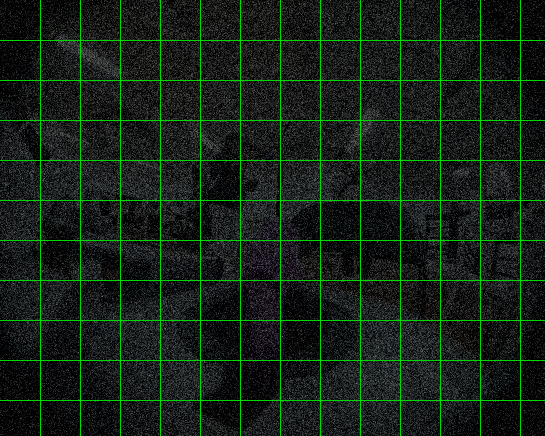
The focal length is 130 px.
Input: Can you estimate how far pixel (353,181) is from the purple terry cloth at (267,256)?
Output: 1.60 meters
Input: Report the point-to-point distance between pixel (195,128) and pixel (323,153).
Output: 3.01 meters
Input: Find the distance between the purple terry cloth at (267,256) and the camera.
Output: 0.09 meters
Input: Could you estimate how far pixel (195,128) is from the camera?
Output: 1.88 meters
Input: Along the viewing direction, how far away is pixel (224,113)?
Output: 2.13 meters
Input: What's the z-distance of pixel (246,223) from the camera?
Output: 2.79 meters
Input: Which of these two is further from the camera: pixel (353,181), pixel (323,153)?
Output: Pixel (323,153)
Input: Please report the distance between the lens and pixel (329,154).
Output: 3.19 meters
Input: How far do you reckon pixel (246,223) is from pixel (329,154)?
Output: 2.87 meters
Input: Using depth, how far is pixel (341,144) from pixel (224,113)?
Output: 2.97 meters
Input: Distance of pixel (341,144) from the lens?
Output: 2.97 meters
